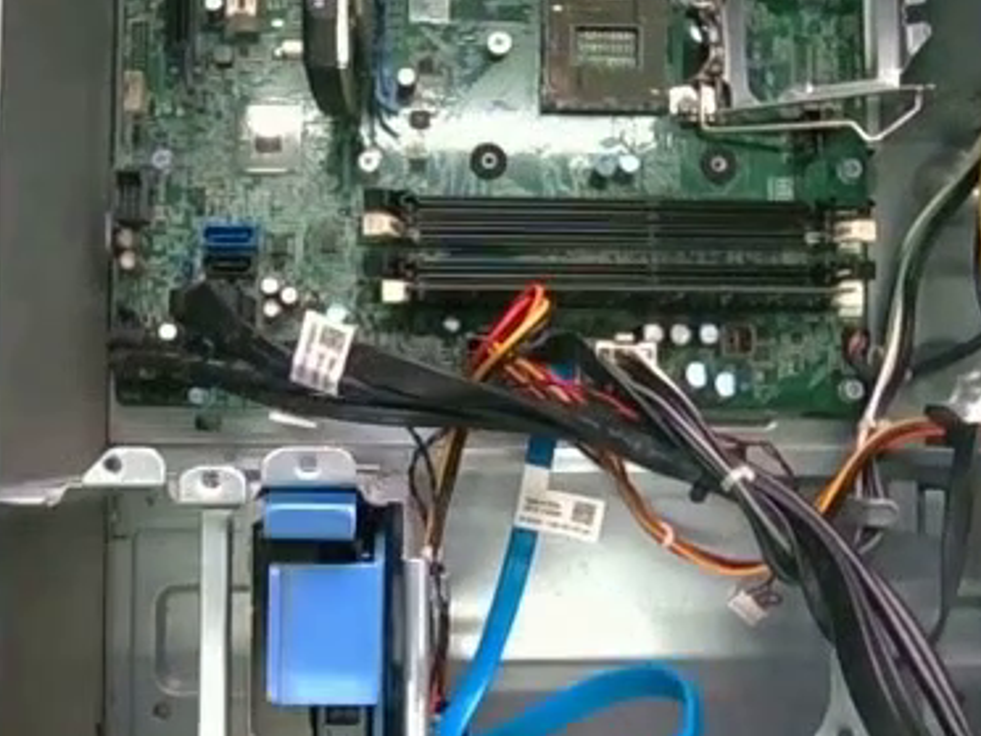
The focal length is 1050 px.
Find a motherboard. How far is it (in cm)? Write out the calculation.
Location: (483, 27)
Opposite edges: (123, 60), (898, 87)
Apparent span = √((898 − 123)² + (87 − 60)²) = 775 px
True span ≈ 24.4 cm
Depth = focal length × true span / apparent span = 1050 × 24.4 / 775 = 33.1 cm
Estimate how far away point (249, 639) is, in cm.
20.5
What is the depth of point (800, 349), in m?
0.34
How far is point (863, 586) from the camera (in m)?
0.26
